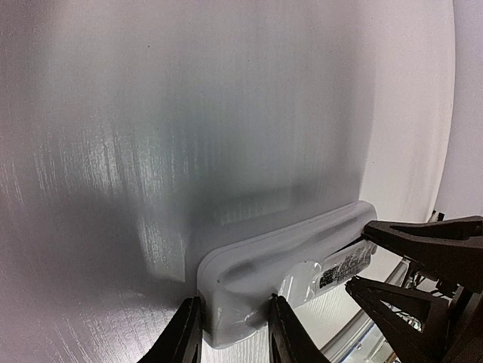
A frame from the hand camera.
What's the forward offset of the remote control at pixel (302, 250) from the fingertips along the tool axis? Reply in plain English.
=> The gripper's remaining advance to be level with the remote control at pixel (302, 250) is 1.7 centimeters.
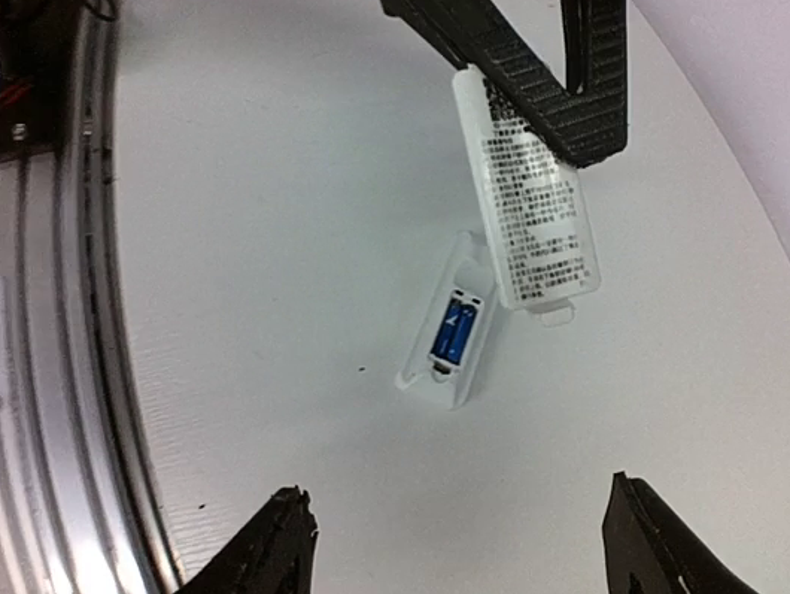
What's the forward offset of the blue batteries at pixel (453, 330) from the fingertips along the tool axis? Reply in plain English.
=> The gripper's remaining advance to be level with the blue batteries at pixel (453, 330) is 22.6 centimeters.
